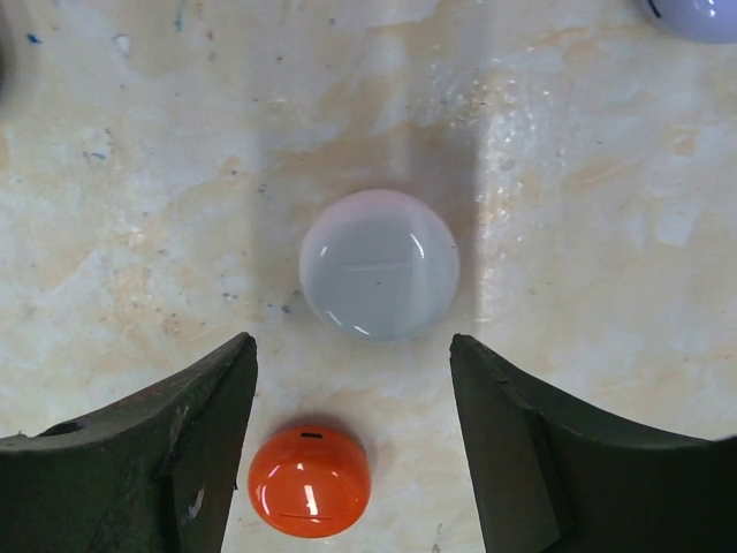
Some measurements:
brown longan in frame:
No.
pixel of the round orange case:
(x=309, y=479)
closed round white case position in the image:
(x=379, y=263)
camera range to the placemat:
Can't see any placemat.
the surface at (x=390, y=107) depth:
13.3 cm.
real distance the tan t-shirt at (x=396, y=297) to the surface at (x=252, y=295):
Not in view.
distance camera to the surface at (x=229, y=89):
13.2 cm.
